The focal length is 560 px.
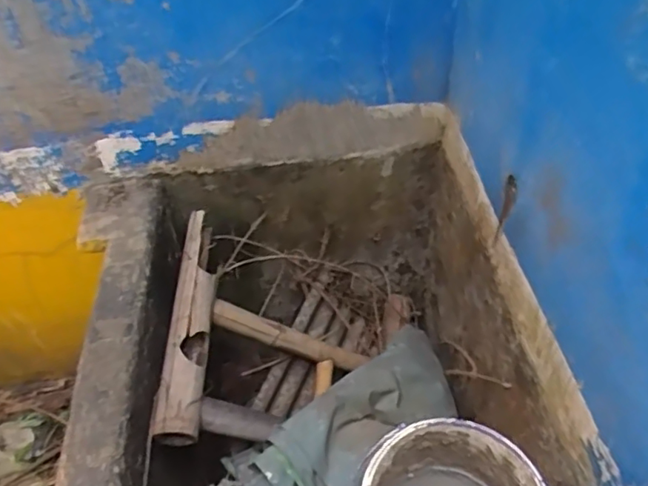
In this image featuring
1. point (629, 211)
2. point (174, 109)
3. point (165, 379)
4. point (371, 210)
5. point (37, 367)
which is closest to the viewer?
point (629, 211)

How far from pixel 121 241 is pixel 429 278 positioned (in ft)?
2.86

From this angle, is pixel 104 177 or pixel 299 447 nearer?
pixel 299 447

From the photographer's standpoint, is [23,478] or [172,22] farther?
[23,478]

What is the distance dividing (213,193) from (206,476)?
0.60 m

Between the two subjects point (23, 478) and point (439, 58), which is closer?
point (439, 58)

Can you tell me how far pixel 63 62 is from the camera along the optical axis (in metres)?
1.00

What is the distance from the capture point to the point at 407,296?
1.67m

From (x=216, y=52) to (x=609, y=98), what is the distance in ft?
2.28

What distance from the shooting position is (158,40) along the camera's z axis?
1028mm

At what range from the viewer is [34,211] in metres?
1.26

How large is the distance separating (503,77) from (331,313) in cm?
79.5

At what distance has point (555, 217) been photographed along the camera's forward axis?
2.416 ft

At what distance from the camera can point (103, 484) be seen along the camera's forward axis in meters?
0.79

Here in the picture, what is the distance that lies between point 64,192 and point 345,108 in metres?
0.63

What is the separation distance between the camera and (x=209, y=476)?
3.789 feet

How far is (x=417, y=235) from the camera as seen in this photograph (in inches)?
58.64

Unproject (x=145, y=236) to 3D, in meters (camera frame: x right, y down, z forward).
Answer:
(-0.353, -0.012, 1.116)

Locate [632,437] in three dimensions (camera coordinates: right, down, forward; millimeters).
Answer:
(341, 215, 624)

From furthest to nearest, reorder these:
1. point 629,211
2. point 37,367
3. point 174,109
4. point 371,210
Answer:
1. point 37,367
2. point 371,210
3. point 174,109
4. point 629,211

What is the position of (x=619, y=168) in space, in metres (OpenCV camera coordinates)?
(0.302, -0.076, 0.577)

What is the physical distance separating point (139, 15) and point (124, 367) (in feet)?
1.99

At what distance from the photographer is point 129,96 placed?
1.08m
